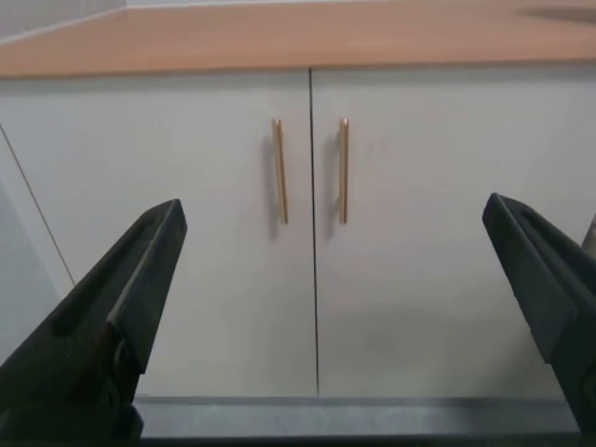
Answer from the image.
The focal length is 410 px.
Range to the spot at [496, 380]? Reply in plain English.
It's 31.1 inches away.
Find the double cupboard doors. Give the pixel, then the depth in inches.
[432, 248], 23.9 inches
